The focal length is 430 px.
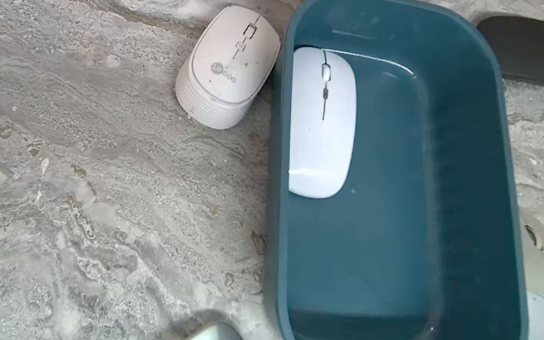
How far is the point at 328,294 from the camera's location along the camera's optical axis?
0.326m

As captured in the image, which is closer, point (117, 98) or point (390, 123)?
point (117, 98)

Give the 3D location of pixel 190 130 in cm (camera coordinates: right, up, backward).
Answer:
(-6.2, 2.8, -31.2)

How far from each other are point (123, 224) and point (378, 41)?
0.760 feet

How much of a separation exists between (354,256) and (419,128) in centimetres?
11.5

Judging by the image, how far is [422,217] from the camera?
359mm

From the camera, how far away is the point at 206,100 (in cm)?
29.5

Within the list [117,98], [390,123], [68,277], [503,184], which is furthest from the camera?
[390,123]

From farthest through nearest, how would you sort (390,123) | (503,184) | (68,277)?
(390,123), (503,184), (68,277)

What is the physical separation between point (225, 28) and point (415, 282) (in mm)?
225

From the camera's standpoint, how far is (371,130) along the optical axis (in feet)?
1.173

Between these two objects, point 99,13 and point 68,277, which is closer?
point 68,277

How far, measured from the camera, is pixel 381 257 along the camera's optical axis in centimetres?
34.3

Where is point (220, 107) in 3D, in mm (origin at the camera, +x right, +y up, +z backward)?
(-38, 42, -298)

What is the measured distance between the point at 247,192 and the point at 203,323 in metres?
0.088

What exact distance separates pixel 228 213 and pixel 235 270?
0.037 meters

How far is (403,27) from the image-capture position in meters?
0.329

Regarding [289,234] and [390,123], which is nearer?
[289,234]

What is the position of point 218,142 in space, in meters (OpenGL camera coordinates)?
(-0.042, 0.020, -0.318)

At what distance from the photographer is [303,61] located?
31.6cm

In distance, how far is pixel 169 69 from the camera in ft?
1.027

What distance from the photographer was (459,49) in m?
0.333

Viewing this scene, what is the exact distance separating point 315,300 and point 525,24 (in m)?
0.297
